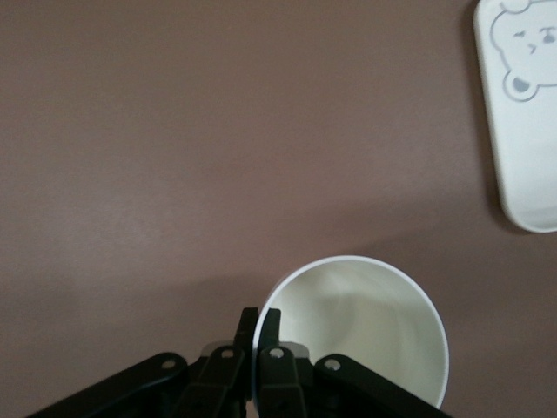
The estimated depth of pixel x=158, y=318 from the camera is 11 inches.
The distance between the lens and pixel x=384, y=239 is 12 inches.
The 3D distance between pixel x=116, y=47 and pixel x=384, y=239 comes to 11 inches.
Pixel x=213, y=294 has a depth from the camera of 12 inches.
